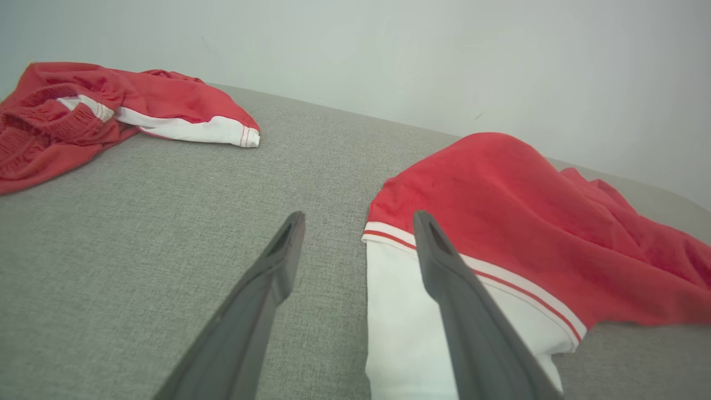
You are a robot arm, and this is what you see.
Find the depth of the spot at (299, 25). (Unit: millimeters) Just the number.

496

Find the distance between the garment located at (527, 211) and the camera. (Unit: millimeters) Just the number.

178

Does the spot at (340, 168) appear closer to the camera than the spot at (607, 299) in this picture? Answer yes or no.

No.

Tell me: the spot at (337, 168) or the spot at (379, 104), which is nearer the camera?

spot at (337, 168)

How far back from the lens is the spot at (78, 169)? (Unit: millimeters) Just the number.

207

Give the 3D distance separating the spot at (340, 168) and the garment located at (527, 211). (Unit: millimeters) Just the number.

165

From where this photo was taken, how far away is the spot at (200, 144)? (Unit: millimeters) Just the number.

255

